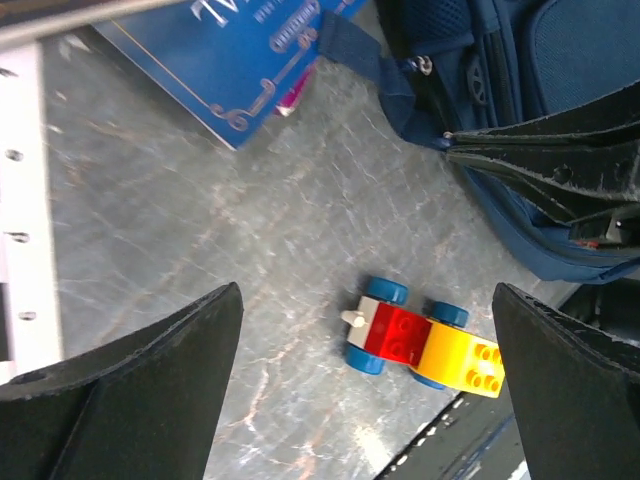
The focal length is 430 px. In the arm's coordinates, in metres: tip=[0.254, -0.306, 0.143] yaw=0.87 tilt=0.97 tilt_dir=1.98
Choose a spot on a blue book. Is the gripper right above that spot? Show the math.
Blue book: at (226, 52)
Spot straight below the gripper: (251, 264)
Gap right in the picture ≈ -0.022 m
Gap up in the picture ≈ 0.108 m
Picture right, in the arm's axes = (cos(yaw), sin(yaw)) = (cos(0.87), sin(0.87)) = (0.645, 0.764)
Picture up, in the arm's axes = (-sin(yaw), cos(yaw)) = (-0.764, 0.645)
Move = gap right × picture right + gap up × picture up = -0.022 × (0.645, 0.764) + 0.108 × (-0.764, 0.645) = (-0.097, 0.053) m
Target = tip + move = (0.254, -0.306) + (-0.097, 0.053) = (0.157, -0.253) m
Distance to move = √((-0.097)² + 0.053²) = 0.111 m
Lined up (within 0.02 m)? 0.111 ≥ 0.02, so no
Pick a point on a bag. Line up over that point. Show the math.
Bag: at (499, 62)
Spot straight below the gripper: (251, 264)
Gap right in the picture ≈ 0.139 m
Gap up in the picture ≈ 0.125 m
Picture right, in the arm's axes = (cos(yaw), sin(yaw)) = (cos(0.87), sin(0.87)) = (0.645, 0.764)
Picture up, in the arm's axes = (-sin(yaw), cos(yaw)) = (-0.764, 0.645)
Move = gap right × picture right + gap up × picture up = 0.139 × (0.645, 0.764) + 0.125 × (-0.764, 0.645) = (-0.006, 0.187) m
Target = tip + move = (0.254, -0.306) + (-0.006, 0.187) = (0.248, -0.119) m
Distance to move = √((-0.006)² + 0.187²) = 0.187 m
Lined up before moving (within 0.02 m)? 0.187 ≥ 0.02, so no
